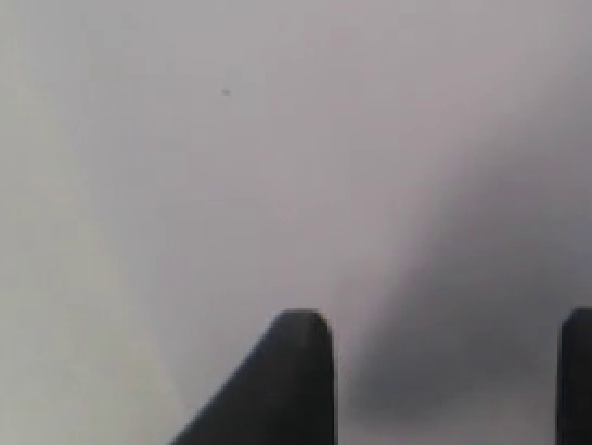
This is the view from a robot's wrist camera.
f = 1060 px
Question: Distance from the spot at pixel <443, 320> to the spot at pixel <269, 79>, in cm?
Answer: 3.8 centimetres

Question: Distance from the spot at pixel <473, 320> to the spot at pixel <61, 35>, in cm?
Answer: 6.6 centimetres

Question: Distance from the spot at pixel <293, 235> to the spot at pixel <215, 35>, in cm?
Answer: 2.8 centimetres

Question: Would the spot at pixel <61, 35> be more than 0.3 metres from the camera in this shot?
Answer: nope

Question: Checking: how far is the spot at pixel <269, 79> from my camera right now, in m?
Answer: 0.139 metres

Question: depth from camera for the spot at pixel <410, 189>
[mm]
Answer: 134 millimetres

